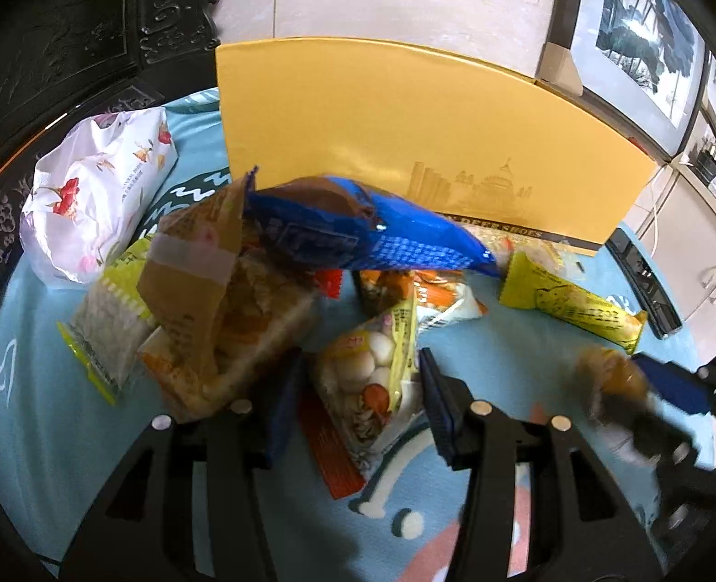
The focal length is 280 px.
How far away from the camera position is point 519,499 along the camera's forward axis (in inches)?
3.55

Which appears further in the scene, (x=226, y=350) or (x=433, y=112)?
(x=433, y=112)

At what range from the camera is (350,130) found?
0.447 ft

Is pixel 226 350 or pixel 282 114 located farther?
pixel 282 114

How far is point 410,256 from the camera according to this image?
10.7cm

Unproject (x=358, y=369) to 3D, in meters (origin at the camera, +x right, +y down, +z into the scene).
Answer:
(0.000, 0.028, 0.100)

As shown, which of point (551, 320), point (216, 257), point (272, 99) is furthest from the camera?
point (551, 320)

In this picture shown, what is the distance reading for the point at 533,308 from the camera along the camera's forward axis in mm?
162

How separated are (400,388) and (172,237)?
9.9 cm

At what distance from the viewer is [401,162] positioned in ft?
0.50

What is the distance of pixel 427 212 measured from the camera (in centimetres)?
10.6

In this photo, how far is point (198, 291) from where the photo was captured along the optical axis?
0.08 metres

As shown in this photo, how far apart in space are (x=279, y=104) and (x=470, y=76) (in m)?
0.10

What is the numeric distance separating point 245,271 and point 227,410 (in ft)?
0.22

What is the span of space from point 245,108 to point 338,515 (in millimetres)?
203

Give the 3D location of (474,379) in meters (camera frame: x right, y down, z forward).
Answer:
(0.060, 0.046, 0.132)

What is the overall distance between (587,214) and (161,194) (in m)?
0.37

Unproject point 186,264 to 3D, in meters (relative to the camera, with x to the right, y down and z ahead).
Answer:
(-0.057, -0.008, 0.081)

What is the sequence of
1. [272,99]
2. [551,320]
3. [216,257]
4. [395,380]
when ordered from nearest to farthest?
[216,257] → [395,380] → [272,99] → [551,320]

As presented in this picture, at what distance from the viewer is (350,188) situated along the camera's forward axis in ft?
0.30

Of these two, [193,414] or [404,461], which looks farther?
[404,461]

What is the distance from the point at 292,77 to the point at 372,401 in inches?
6.05

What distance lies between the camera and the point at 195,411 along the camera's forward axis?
0.08 meters
